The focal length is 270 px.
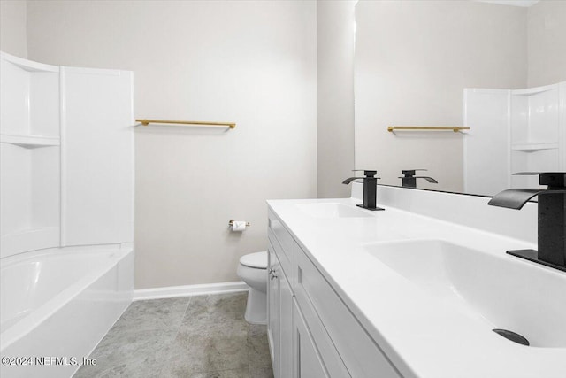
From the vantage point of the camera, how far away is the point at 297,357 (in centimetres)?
75

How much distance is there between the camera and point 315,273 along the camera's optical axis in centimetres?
59

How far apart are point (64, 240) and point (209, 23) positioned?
2.06 meters

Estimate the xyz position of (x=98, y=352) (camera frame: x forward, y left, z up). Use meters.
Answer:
(1.50, 1.04, -0.92)

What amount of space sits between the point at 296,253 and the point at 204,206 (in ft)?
5.37

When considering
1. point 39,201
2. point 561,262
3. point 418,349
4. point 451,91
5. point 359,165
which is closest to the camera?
point 418,349

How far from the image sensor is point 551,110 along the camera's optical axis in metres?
0.65

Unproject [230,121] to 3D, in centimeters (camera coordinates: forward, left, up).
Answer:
(226, 45, 57)

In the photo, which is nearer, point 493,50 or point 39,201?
point 493,50

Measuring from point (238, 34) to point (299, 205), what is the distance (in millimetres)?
1713

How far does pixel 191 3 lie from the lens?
2.18m

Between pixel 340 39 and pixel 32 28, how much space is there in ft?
7.54

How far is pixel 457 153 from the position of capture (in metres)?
0.94

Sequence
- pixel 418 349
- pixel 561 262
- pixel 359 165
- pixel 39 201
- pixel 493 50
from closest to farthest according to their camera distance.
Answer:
pixel 418 349, pixel 561 262, pixel 493 50, pixel 359 165, pixel 39 201

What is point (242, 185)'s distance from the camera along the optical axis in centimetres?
229

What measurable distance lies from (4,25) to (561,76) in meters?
3.00

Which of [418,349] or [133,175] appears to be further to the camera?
[133,175]

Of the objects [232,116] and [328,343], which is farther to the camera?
[232,116]

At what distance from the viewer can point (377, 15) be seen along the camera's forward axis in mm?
1398

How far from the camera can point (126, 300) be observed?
6.58 ft

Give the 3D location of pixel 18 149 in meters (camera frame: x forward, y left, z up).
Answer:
(1.90, 1.89, 0.28)

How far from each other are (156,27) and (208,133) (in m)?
0.93

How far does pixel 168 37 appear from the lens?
7.07ft
